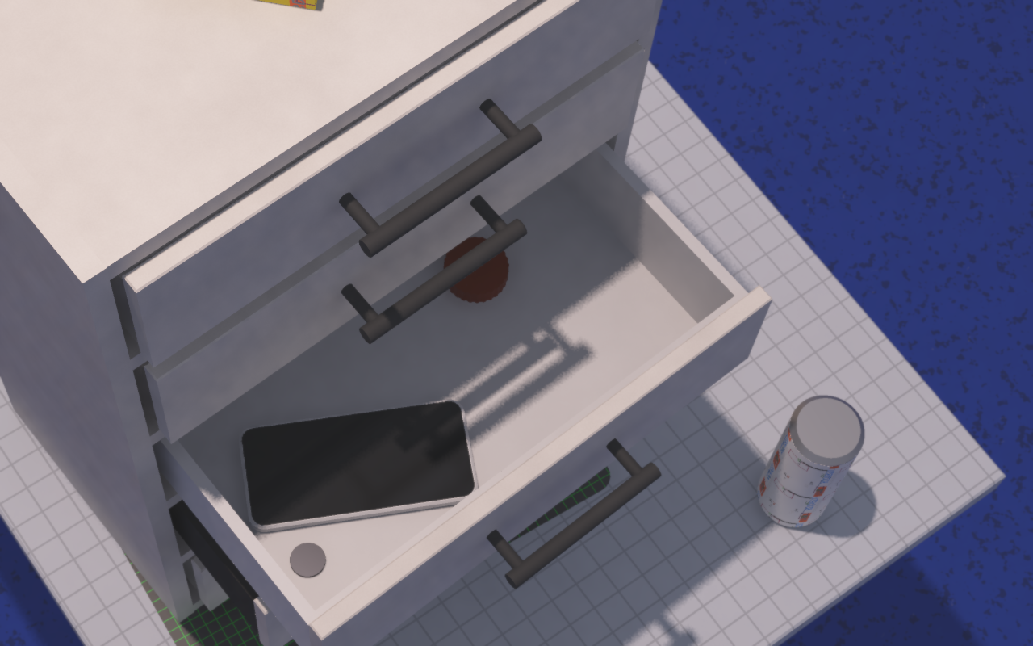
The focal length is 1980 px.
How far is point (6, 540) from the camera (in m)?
2.080
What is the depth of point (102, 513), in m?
1.410
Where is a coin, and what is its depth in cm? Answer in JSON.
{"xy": [307, 560], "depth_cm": 120.4}
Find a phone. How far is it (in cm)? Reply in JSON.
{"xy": [357, 465], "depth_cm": 122.6}
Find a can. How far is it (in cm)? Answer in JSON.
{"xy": [810, 460], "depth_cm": 136.4}
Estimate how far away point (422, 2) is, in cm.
101.3
